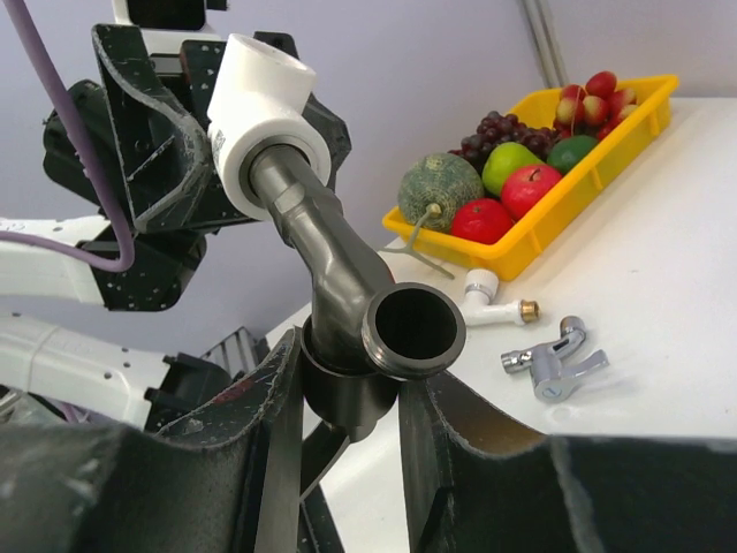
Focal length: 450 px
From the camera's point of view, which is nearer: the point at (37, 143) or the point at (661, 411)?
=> The point at (661, 411).
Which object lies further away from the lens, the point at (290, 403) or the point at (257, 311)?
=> The point at (257, 311).
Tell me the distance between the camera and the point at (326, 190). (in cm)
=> Approx. 13.3 centimeters.
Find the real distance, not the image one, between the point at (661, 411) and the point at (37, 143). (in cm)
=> Approx. 75.5 centimeters.
